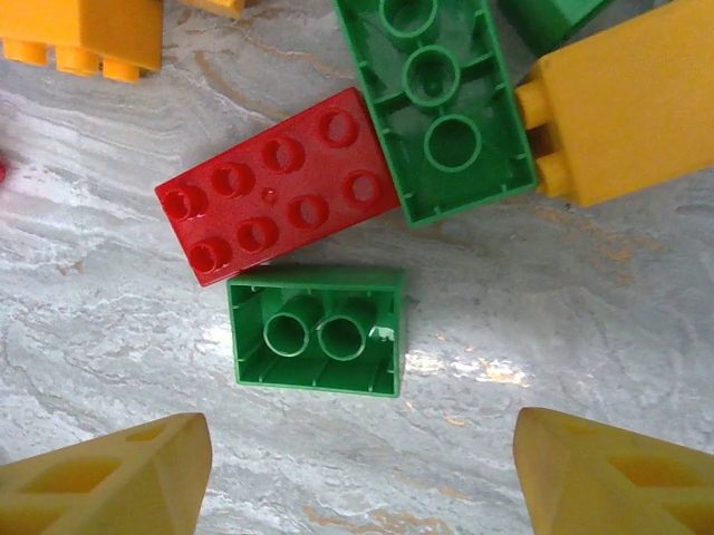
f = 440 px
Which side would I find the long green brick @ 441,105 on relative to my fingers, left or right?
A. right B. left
A
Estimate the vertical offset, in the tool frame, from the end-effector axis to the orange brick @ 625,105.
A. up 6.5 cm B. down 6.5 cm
A
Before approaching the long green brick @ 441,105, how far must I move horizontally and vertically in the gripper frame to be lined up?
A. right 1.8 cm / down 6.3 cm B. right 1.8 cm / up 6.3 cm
B
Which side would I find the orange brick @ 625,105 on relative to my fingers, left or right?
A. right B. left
A
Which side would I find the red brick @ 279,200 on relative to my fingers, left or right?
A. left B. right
A
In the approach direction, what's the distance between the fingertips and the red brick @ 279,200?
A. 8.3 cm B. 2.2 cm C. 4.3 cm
C
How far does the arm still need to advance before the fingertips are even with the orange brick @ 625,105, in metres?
0.020 m
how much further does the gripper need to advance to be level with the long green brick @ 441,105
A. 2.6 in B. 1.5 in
B
